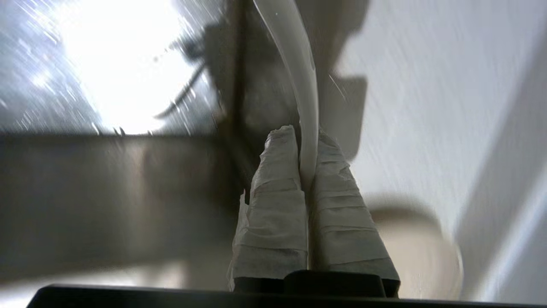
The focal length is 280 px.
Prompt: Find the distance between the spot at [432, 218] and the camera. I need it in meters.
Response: 0.244 m.

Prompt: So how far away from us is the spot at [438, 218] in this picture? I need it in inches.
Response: 10.2 in.

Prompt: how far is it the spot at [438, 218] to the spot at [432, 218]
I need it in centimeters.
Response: 2.0 cm.

